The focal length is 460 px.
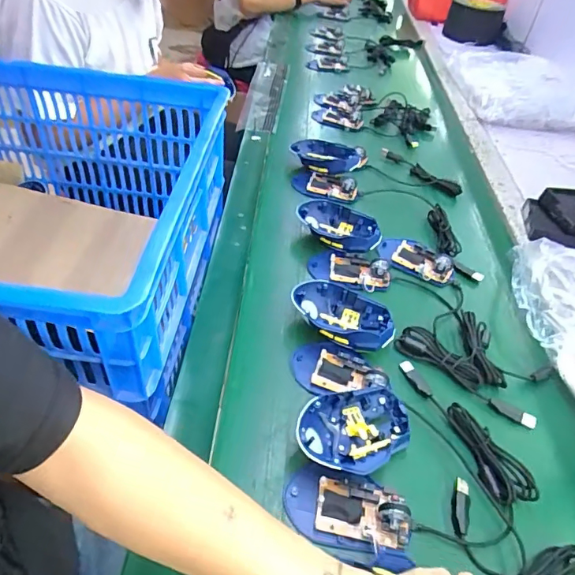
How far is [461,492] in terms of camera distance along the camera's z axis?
43.7cm

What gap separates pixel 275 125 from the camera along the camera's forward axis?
0.928 metres

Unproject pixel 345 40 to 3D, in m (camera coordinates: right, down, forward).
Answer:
(0.160, -0.682, 1.266)

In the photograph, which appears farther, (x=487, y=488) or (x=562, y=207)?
(x=562, y=207)

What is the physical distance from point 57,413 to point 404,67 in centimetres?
125.9

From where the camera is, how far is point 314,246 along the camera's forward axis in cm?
67.1

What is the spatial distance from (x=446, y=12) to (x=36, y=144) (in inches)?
53.48

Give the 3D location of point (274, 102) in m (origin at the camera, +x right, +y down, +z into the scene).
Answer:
(-0.027, -0.388, 0.961)

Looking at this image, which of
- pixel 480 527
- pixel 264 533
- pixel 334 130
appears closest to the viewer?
pixel 264 533

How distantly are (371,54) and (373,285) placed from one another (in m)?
0.867

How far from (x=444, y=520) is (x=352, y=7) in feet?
4.951

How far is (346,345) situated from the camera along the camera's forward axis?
535mm

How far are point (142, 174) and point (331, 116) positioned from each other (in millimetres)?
403

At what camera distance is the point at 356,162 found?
2.520 ft

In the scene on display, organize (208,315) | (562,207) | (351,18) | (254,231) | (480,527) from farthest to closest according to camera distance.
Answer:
1. (351,18)
2. (562,207)
3. (254,231)
4. (208,315)
5. (480,527)

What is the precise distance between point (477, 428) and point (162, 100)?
2.018 feet

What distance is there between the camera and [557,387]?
0.534 meters

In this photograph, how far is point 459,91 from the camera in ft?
3.691

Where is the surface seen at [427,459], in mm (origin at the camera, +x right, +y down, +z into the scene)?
(135, 166, 465)

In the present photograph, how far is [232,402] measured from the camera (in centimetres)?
49.2

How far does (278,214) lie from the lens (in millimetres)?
722

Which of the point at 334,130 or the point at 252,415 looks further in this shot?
the point at 334,130

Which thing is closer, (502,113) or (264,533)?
(264,533)
